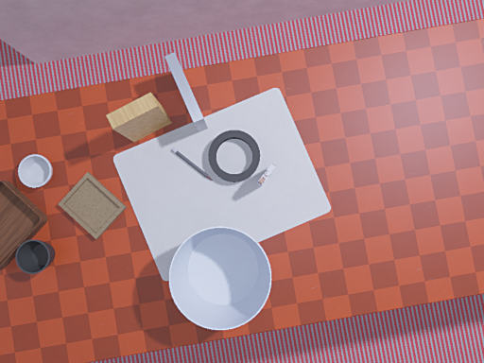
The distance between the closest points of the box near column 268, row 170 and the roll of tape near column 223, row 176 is 18 millimetres.
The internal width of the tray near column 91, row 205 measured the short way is 73 millimetres.
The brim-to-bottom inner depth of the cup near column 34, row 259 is 47 millimetres.
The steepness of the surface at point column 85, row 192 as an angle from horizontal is 0°.
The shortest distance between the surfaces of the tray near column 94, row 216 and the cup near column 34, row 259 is 70 millimetres.
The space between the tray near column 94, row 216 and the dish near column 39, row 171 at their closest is 45 millimetres.
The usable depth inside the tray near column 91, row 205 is 8 millimetres.
